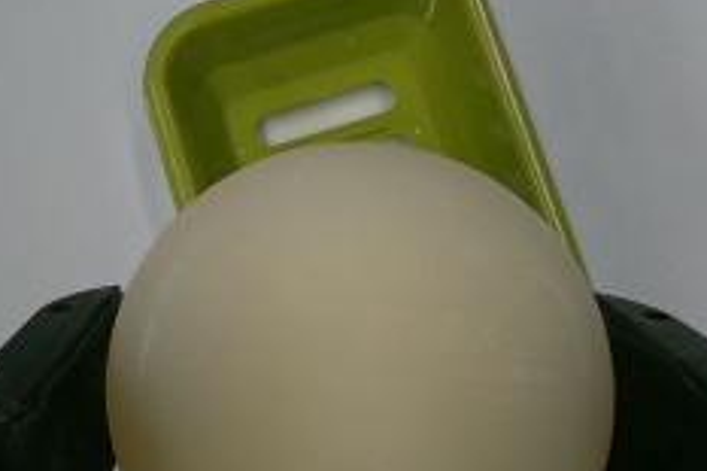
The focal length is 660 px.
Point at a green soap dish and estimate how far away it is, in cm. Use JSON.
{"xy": [350, 53], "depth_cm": 19.6}
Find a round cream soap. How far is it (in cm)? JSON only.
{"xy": [359, 369], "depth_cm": 7.5}
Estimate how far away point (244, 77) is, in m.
0.20
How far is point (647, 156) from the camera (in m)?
0.20
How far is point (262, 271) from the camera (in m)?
0.08
